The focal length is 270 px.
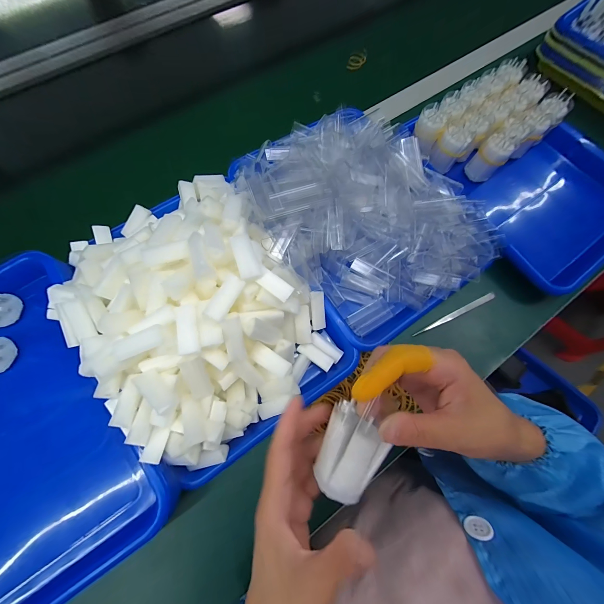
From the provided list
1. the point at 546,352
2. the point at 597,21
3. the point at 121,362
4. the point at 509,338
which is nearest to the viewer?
the point at 121,362

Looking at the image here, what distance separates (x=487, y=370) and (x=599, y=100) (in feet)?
1.958

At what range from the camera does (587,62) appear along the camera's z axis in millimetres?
496

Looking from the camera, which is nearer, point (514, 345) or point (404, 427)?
point (404, 427)

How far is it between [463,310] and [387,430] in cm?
26.4

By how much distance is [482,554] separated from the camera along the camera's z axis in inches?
7.73

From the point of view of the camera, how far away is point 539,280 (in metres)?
0.358

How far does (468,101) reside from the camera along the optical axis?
391 mm

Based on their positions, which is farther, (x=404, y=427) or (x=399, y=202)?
(x=399, y=202)

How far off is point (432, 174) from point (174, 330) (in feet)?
1.192

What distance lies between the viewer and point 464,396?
0.188m

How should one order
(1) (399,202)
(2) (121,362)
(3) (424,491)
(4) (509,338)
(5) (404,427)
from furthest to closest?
(4) (509,338) > (1) (399,202) > (3) (424,491) > (2) (121,362) > (5) (404,427)

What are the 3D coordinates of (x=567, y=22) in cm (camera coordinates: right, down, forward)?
(47.7, -50.2, 47.9)

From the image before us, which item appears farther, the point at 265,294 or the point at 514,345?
the point at 514,345

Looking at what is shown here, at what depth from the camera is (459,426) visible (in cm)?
17.9

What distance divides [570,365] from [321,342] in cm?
139.9

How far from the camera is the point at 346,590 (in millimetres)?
214

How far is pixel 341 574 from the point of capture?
0.157m

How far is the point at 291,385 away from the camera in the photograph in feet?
0.929

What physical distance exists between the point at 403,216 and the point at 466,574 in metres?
0.341

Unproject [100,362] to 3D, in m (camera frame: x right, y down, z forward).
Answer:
(-0.178, 0.053, 0.237)

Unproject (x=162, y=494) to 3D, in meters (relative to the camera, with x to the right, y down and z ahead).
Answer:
(-0.128, 0.178, 0.246)

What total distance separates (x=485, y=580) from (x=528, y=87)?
613 millimetres
